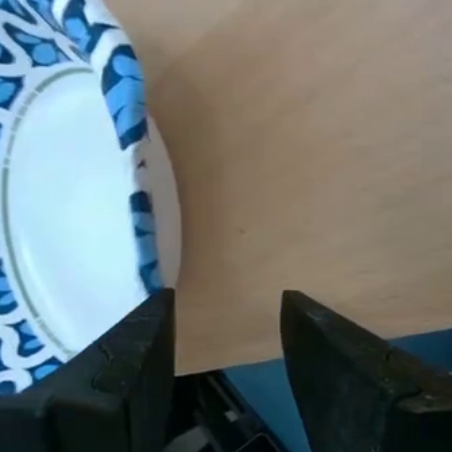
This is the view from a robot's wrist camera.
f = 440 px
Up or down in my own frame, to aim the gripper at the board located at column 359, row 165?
up
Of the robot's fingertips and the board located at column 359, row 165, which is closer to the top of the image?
the board located at column 359, row 165
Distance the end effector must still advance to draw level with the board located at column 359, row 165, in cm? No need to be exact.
2 centimetres
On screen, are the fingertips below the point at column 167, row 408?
no
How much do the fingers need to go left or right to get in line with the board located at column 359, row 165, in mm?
right by 34 millimetres
